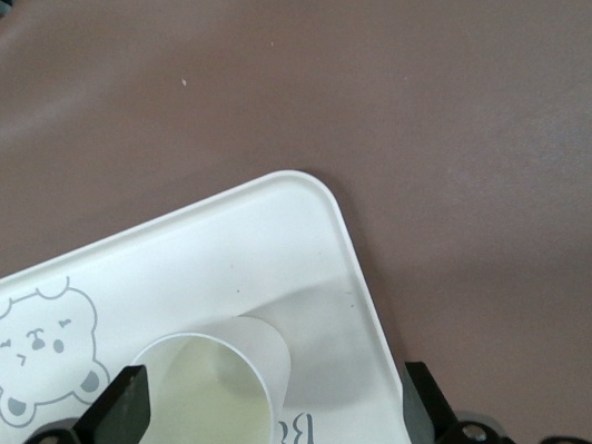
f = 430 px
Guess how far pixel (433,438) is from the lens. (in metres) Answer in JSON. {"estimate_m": 0.114}
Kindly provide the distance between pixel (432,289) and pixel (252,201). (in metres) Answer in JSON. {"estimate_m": 0.124}
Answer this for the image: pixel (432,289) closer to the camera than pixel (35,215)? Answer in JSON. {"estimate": true}
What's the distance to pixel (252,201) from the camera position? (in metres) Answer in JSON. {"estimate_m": 0.277}
